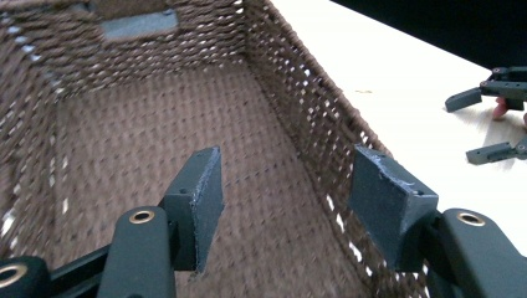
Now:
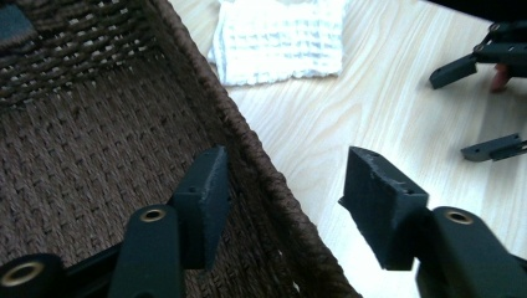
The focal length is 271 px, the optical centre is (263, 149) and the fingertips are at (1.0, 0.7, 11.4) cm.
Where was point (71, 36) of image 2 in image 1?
[195, 35]
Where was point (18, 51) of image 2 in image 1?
[161, 39]
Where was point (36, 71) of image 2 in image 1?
[164, 55]
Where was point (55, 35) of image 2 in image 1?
[186, 33]
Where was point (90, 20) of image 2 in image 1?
[210, 27]
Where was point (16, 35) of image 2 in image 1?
[166, 28]
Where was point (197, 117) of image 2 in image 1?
[269, 104]
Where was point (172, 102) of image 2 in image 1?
[251, 92]
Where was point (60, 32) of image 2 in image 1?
[190, 32]
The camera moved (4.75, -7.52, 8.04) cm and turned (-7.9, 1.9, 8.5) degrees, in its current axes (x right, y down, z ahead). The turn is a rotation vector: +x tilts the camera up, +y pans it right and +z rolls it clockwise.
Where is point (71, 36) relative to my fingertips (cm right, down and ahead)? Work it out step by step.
Match in image 1: (195, 35)
Lens distortion: small
Without the rotation = (195, 35) rotated by (7.9, -1.9, -8.5) degrees = (160, 0)
Disparity in x = 160 - 71 = 89 px
Pixels from centre = 160 - 263 = -103 px
Depth = (focal length * move right - pixels from centre * move ahead) / disparity = (271 * 4.75 - (-103) * 8.04) / 89 = (1287.25 - (-828.12)) / 89 = 2115.37 / 89 = 23.8 cm
Right of the camera: about -17.1 cm
Down from the camera: about -10.0 cm
From the fingertips = (right, down, depth) - fingertips = (-17.1, -10.0, 23.8) - (1.0, 0.7, 11.4) = (-18.1, -10.7, 12.4) cm
Would closing now pinch that exact spot? no
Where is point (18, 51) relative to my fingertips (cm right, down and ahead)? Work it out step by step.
Match in image 1: (161, 39)
Lens distortion: small
Without the rotation = (161, 39) rotated by (7.9, -1.9, -8.5) degrees = (124, 10)
Disparity in x = 124 - 18 = 106 px
Pixels from centre = 124 - 263 = -139 px
Depth = (focal length * move right - pixels from centre * move ahead) / disparity = (271 * 4.75 - (-139) * 8.04) / 106 = (1287.25 - (-1117.56)) / 106 = 2404.81 / 106 = 22.7 cm
Right of the camera: about -20.8 cm
Down from the camera: about -8.3 cm
From the fingertips = (right, down, depth) - fingertips = (-20.8, -8.3, 22.7) - (1.0, 0.7, 11.4) = (-21.8, -9.0, 11.3) cm
Would closing now pinch that exact spot? no
